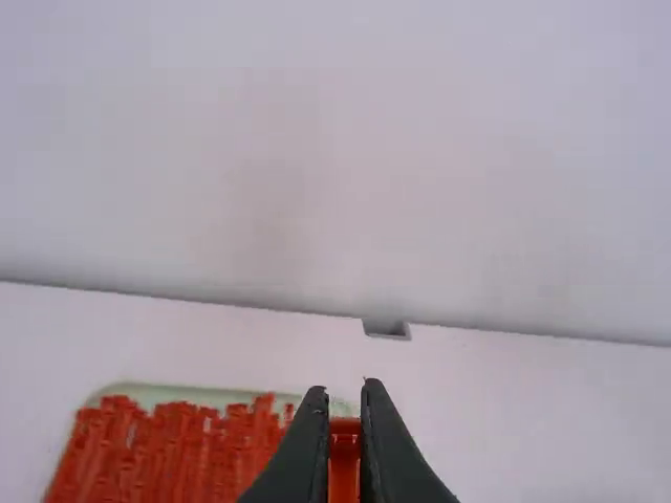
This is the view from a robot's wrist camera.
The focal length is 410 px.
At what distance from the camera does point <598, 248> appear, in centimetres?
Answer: Around 55.7 centimetres
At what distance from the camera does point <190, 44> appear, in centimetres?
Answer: Around 35.7 centimetres
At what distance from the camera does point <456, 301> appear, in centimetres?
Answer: Around 58.6 centimetres
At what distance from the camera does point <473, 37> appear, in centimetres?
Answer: Around 38.0 centimetres
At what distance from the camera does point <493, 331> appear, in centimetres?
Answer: Around 60.6 centimetres
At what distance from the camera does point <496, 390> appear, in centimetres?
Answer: Around 51.8 centimetres
